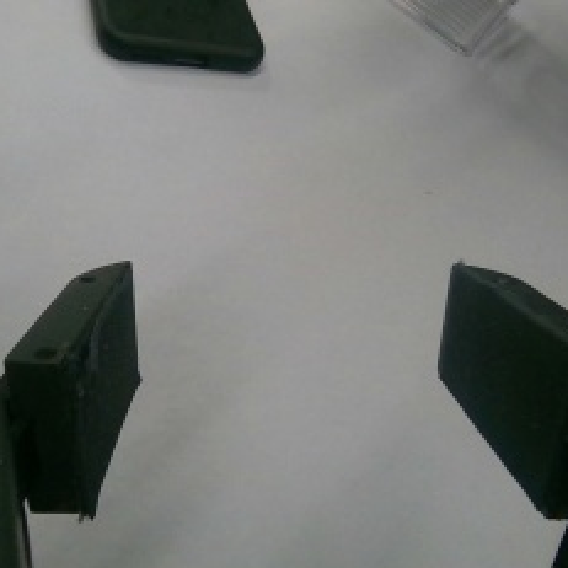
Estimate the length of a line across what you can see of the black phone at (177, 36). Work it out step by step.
True span ≈ 7.5 cm
Edges: (97, 36), (259, 36)
Span in pixels = 259 - 97 = 162 px
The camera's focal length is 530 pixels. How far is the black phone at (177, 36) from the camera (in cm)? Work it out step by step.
Distance = focal length * true span / span in pixels = 530 * 7.5 / 162 = 24.5 cm
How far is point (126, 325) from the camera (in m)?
0.098
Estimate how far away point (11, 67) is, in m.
0.206
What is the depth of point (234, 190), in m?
0.210
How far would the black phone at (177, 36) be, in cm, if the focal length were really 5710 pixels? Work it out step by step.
Distance = focal length * true span / span in pixels = 5710 * 7.5 / 162 = 264.4 cm
